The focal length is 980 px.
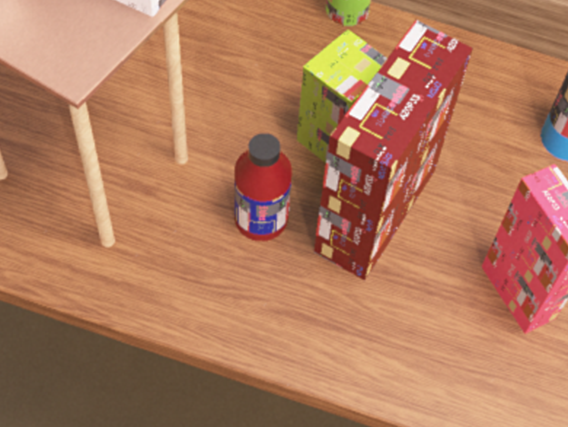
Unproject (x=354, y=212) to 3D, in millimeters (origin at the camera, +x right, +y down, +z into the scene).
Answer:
(66, -1, 912)

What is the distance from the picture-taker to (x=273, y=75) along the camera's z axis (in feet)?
3.72

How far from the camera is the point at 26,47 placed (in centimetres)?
80.6

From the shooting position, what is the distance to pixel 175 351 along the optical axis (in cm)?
96.9

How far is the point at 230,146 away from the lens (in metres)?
1.08

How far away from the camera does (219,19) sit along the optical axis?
1.17 m

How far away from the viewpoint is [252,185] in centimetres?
94.1

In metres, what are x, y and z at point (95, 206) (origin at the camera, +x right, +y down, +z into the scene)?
(-0.177, -0.008, 0.947)

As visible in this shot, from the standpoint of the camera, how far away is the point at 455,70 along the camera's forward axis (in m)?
0.88

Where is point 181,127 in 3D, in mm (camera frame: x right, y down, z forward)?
(-104, -88, 1011)

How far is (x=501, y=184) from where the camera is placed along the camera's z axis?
1072mm

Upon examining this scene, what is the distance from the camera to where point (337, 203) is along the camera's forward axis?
917mm
